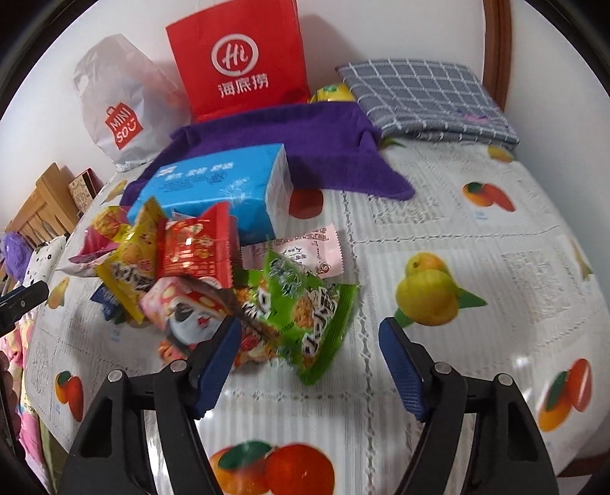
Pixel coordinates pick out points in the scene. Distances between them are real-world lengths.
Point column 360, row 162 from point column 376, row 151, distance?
2.4 cm

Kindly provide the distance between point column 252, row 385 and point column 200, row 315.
6.0 cm

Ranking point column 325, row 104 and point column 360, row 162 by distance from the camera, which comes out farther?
Point column 325, row 104

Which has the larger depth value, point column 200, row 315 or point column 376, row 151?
Point column 376, row 151

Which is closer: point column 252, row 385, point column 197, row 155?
Point column 252, row 385

